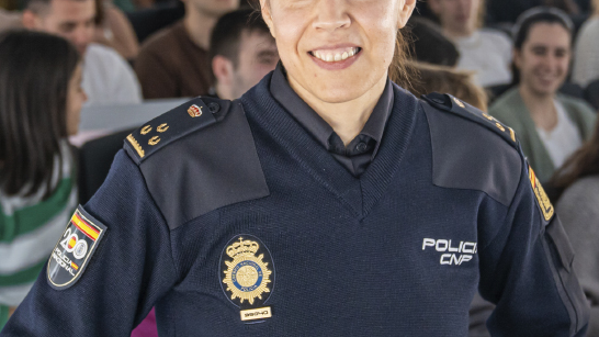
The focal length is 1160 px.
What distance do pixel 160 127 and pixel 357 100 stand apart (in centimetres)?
18

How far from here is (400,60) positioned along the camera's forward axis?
1301 millimetres

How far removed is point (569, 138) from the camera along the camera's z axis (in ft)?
11.9

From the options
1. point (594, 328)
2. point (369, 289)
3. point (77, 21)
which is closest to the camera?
point (369, 289)

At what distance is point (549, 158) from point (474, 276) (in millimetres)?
2425

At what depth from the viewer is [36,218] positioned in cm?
258

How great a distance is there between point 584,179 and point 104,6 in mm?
2884

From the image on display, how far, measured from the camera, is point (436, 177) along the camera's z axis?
42.3 inches

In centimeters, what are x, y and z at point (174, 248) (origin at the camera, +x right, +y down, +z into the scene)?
(-11, 7, 103)

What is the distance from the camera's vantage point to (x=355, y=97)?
105cm

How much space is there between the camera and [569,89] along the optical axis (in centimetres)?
428

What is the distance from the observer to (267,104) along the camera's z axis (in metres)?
1.07

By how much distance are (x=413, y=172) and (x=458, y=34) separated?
397 cm

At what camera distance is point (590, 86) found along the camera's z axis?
165 inches

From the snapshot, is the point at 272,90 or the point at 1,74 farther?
the point at 1,74

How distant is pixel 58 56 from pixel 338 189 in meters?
1.71

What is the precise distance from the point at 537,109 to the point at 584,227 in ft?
3.62

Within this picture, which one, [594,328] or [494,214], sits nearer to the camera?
[494,214]

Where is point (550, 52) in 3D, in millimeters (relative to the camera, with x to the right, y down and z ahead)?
(775, -360, 3557)

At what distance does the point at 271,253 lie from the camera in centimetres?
102

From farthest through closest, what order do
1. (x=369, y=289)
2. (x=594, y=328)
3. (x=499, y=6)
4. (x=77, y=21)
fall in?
(x=499, y=6), (x=77, y=21), (x=594, y=328), (x=369, y=289)

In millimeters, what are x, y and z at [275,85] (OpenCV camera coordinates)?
(-21, -77, 1081)

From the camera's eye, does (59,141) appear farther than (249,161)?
Yes
